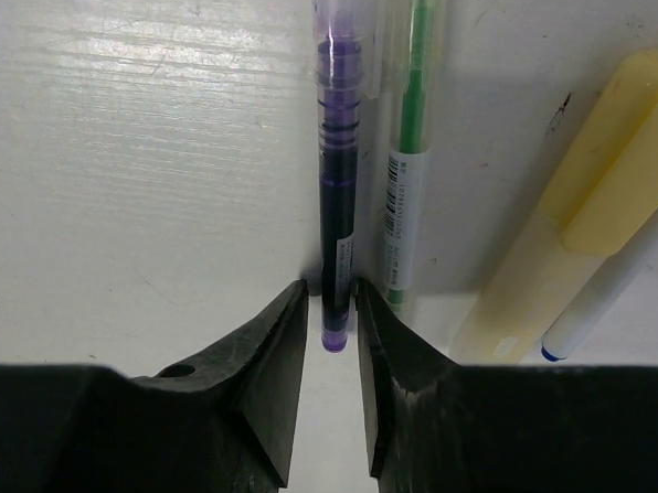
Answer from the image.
Still short of the translucent pen cap @ 349,2 after the jaws advance 2 cm straight ahead? Answer: No
How far left/right must the TCP travel to sit in line with the translucent pen cap @ 349,2, in cm? Use a full sentence. Answer: The off-center distance of the translucent pen cap @ 349,2 from the gripper centerline is 0.6 cm to the right.
